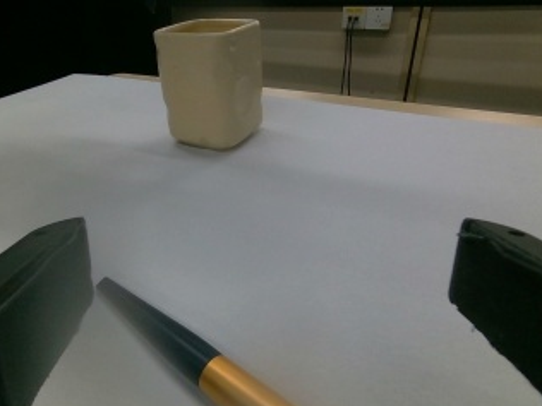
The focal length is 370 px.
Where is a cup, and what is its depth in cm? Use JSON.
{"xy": [210, 47], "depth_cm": 30.8}
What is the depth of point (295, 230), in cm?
25.4
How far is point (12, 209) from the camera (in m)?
0.30
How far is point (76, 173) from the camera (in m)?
0.35
